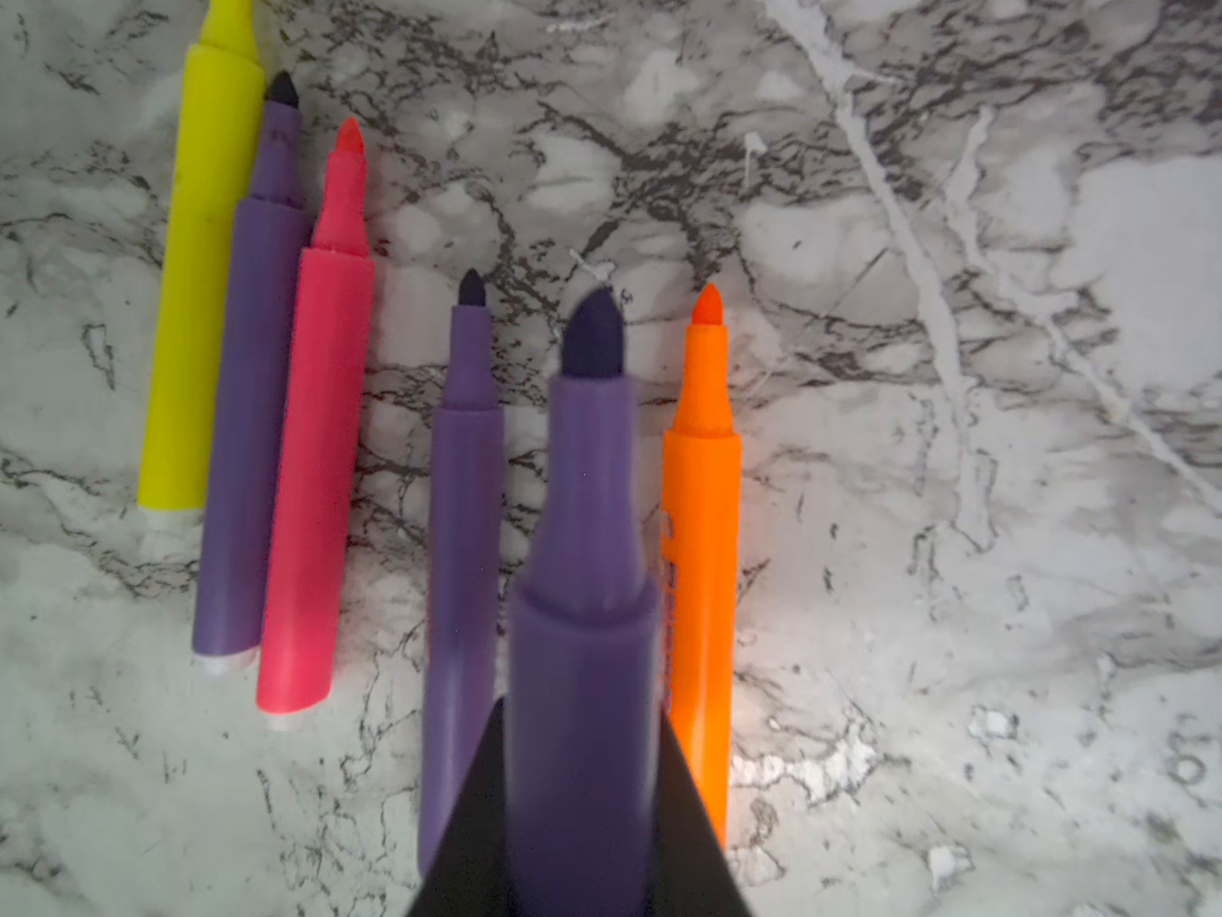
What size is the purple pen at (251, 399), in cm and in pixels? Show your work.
Real size ≈ 12.3 cm
Edges: (219, 673), (289, 77)
Size in pixels = √((289 − 219)² + (673 − 77)²) = 600 px
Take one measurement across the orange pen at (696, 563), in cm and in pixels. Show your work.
Real size ≈ 1.4 cm
Edges: (665, 563), (738, 564)
Size in pixels = √((738 − 665)² + (564 − 563)²) = 73 px
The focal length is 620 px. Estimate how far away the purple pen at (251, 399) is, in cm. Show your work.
Depth = focal length × real size / size in pixels = 620 × 12.3 / 600 = 12.7 cm
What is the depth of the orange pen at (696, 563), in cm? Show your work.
Depth = focal length × real size / size in pixels = 620 × 1.4 / 73 = 11.9 cm
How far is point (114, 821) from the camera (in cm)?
16.2
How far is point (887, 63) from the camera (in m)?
0.12
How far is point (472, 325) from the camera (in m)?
0.13
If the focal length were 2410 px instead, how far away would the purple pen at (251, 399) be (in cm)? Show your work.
Depth = focal length × real size / size in pixels = 2410 × 12.3 / 600 = 49.4 cm
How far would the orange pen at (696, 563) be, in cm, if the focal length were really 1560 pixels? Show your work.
Depth = focal length × real size / size in pixels = 1560 × 1.4 / 73 = 29.9 cm
